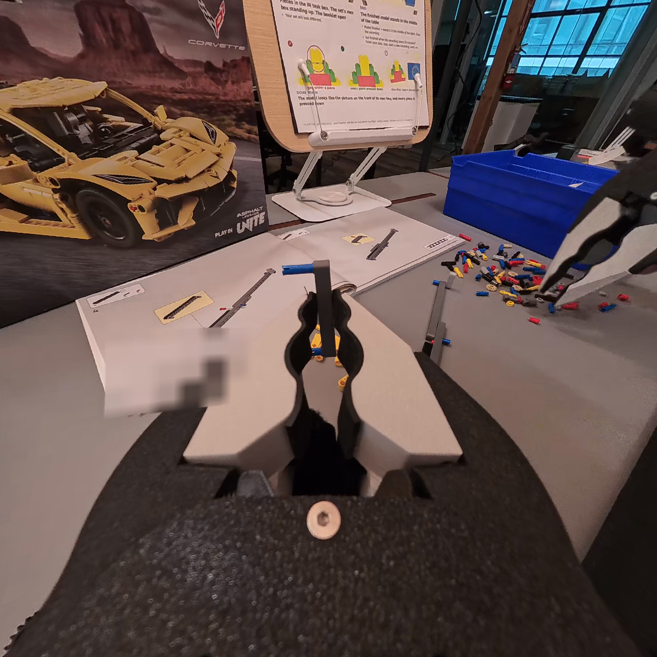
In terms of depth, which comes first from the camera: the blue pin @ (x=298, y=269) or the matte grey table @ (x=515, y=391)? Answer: The blue pin
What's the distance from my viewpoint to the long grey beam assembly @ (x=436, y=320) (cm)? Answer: 30.5cm
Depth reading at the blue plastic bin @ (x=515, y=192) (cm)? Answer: 44.8cm
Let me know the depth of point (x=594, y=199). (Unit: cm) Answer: 27.9cm
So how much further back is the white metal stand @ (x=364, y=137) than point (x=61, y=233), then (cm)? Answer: 16.7cm
